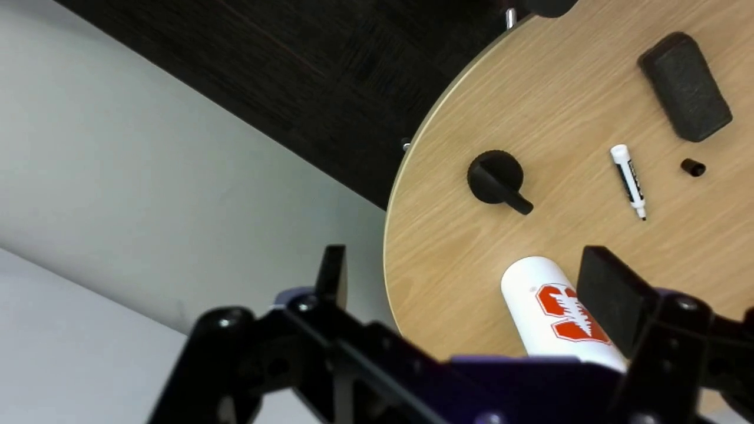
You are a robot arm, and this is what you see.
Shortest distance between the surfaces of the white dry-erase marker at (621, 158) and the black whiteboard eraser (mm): 51 millimeters
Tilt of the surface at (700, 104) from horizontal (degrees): 2°
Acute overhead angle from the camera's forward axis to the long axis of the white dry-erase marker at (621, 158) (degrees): 30°
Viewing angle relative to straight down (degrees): 26°
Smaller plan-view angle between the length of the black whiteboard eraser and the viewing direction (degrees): 41°
